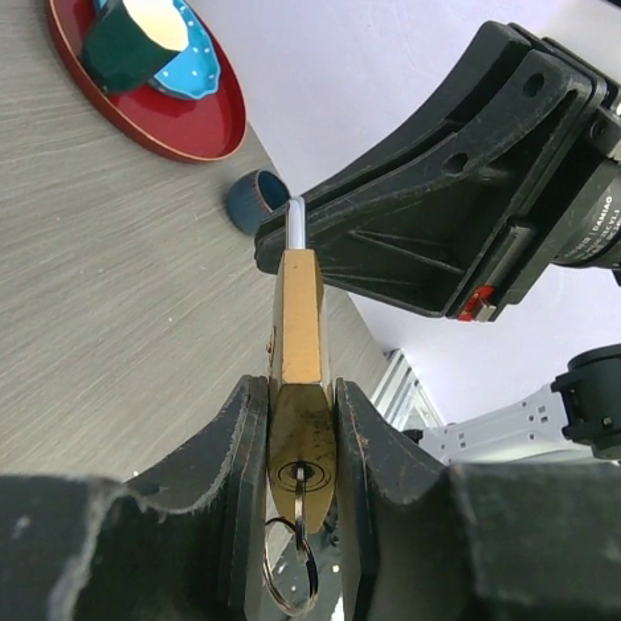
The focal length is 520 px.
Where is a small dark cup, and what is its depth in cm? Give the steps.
Pixel: (257, 195)
Endpoints: (232, 221), (277, 176)
Span in pixels = sqrt((277 - 232)^2 + (221 - 176)^2) = 64 px
Actual span ≈ 9.3 cm
Distance from the camera = focal length * actual span / span in pixels = 520 * 9.3 / 64 = 75.6 cm
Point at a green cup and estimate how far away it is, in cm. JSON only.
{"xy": [137, 36], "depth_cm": 53.4}
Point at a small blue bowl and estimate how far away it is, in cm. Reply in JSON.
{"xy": [190, 76], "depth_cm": 73.8}
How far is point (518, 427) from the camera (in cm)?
56.7
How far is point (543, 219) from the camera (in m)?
0.183
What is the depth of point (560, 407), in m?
0.534
